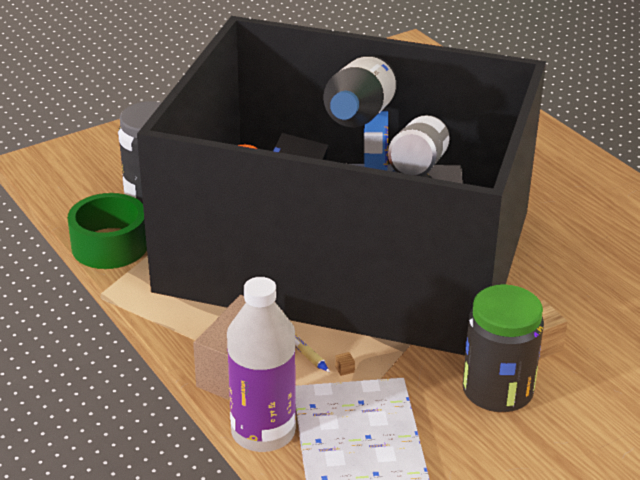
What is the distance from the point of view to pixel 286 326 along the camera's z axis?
124.5cm

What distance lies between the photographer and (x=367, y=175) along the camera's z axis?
52.35 inches

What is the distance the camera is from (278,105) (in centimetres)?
166.3

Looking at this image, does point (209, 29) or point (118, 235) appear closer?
point (118, 235)

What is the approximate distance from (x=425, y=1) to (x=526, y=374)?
2809 mm

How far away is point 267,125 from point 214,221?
0.970 feet

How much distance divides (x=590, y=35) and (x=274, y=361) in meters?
2.808

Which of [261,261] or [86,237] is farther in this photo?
[86,237]

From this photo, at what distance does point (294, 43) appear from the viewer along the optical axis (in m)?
1.603

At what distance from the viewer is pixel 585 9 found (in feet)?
12.981

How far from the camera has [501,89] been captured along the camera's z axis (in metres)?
1.555

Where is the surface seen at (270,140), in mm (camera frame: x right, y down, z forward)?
(-66, -132, 1699)

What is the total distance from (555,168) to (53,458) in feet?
3.828

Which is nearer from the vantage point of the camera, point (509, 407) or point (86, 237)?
point (509, 407)

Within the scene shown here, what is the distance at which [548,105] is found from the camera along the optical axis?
347.8 centimetres

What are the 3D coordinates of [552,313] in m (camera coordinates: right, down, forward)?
(0.259, 0.082, 1.426)

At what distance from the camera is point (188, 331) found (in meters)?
1.460
